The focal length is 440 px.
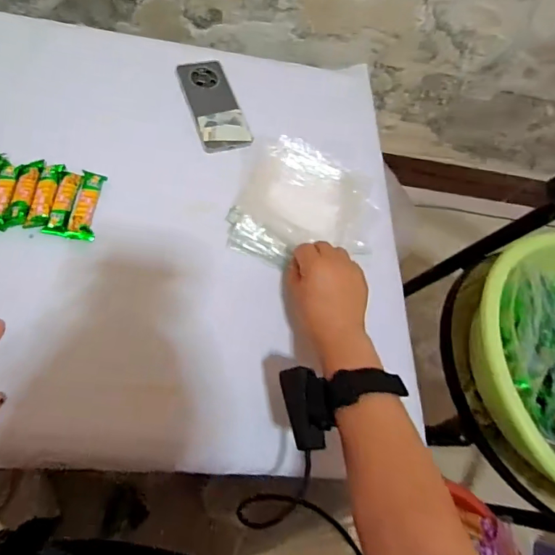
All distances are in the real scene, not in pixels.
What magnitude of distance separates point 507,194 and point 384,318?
1.729ft

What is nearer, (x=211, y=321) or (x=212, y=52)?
(x=211, y=321)

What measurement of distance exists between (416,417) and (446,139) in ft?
2.441

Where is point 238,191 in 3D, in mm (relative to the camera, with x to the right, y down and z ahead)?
(-54, -114, 575)

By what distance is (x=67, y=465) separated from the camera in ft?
1.474

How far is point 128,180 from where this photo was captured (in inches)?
21.40

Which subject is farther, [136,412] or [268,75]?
[268,75]

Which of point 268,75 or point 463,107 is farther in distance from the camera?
point 463,107

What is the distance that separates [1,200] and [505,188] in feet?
3.040

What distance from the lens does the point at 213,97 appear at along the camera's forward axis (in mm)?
612

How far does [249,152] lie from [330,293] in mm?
242

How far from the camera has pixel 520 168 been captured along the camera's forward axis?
4.052 feet

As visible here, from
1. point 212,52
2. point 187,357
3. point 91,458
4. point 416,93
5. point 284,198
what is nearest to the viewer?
point 91,458

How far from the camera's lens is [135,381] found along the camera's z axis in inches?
19.45

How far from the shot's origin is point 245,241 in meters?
0.546

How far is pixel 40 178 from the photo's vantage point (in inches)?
19.05

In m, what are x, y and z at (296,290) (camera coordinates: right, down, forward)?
(0.016, 0.011, 0.512)

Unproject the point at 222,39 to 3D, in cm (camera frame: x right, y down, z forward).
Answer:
(-10.9, -47.3, 80.7)

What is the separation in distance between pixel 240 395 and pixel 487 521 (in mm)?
622

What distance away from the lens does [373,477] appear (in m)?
0.388

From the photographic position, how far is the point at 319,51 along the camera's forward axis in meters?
0.829

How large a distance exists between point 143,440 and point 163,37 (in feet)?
2.345

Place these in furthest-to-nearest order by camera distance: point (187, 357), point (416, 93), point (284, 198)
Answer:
point (416, 93) → point (284, 198) → point (187, 357)
